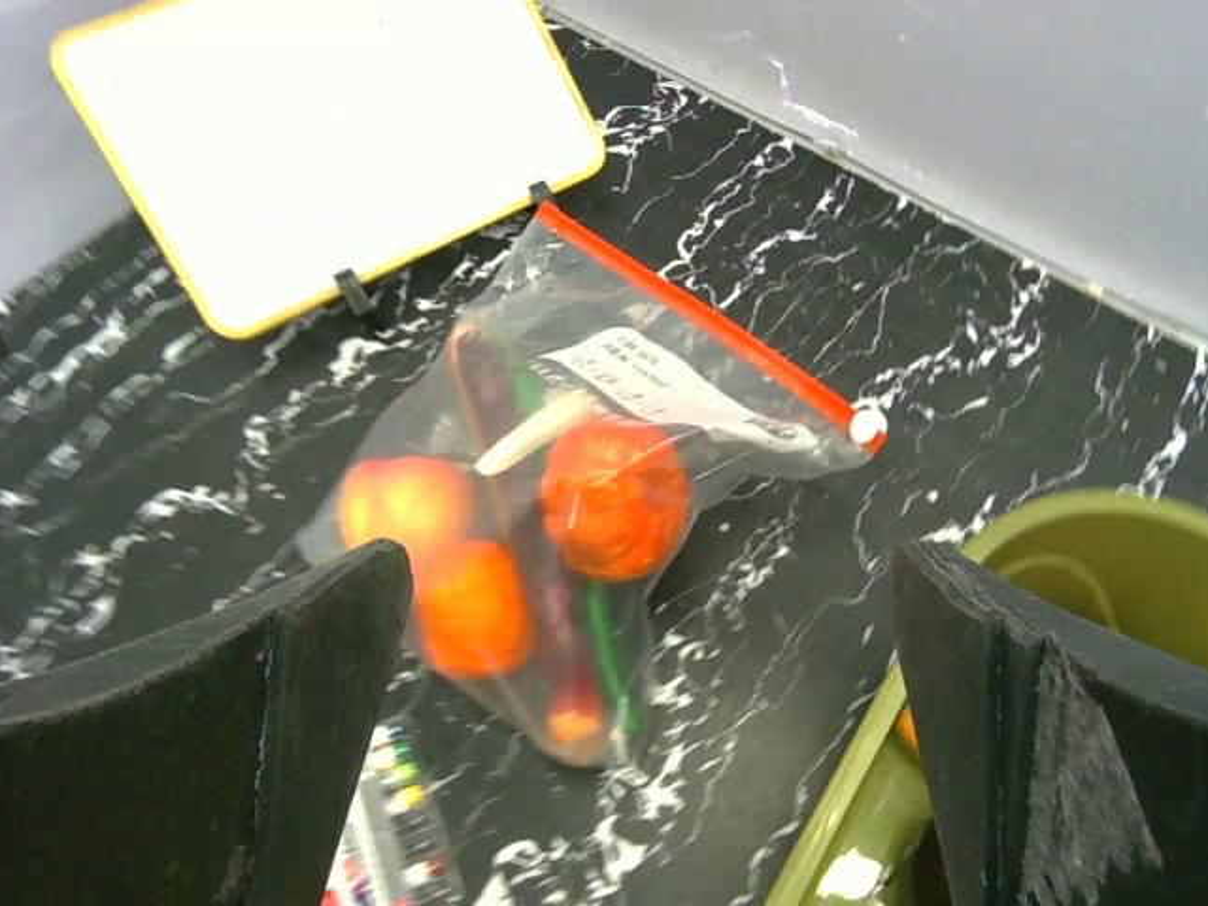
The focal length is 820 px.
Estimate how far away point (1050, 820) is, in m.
0.087
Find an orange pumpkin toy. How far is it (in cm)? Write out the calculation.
Location: (618, 491)
Opposite edges: (617, 421), (617, 580)
Span in the image = 580 - 421 = 159 px
Physical span ~ 7.2 cm
Depth = focal length * physical span / span in the image = 820 * 7.2 / 159 = 37.1 cm
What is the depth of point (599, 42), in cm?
70.2
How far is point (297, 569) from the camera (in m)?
0.489
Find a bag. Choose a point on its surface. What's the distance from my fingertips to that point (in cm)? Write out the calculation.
Where the fingertips would meet: pixel (648, 556), depth ~ 14.9 cm
Bag: pixel (601, 404), depth ~ 39.8 cm
Ahead = object depth - fingertip depth = 39.8 - 14.9 = 24.9 cm
Right of the fingertips ~ -3.7 cm
Down from the fingertips ~ -4.5 cm
Total distance = sqrt(ahead**2 + right**2 + down**2) = sqrt(24.9**2 + (-3.7)**2 + (-4.5)**2) = 25.6 cm
